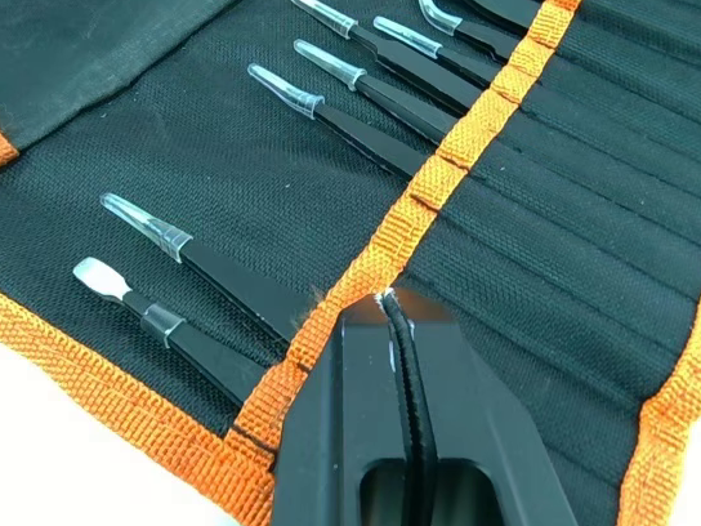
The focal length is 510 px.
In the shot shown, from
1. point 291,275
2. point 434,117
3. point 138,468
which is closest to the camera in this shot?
point 138,468

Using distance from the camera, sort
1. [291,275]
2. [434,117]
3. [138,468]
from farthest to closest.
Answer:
[434,117]
[291,275]
[138,468]

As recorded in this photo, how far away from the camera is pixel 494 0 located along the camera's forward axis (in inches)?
6.54

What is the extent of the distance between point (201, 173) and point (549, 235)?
0.088 metres

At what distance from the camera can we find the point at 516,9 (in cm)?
16.4

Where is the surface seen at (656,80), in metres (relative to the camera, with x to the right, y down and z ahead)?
(0.091, -0.054, 0.150)

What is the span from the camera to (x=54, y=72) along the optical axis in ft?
0.437

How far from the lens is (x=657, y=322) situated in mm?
112

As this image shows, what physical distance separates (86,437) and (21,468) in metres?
0.013

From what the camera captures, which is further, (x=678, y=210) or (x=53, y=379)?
(x=678, y=210)

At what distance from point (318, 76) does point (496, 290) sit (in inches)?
3.29

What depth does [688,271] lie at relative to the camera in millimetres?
121

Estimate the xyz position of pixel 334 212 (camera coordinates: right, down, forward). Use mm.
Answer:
(-4, -12, 122)

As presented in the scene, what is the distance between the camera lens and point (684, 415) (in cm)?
10.3

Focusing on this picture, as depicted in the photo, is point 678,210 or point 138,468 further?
point 678,210

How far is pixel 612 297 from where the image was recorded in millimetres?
115

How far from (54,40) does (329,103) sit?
0.255 feet

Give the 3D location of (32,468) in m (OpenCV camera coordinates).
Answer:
(-0.061, 0.039, 0.092)

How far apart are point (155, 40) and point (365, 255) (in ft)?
0.302

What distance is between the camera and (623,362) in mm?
108

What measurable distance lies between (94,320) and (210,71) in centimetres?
8.1

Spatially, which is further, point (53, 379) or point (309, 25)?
point (309, 25)

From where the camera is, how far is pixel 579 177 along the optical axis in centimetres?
13.3
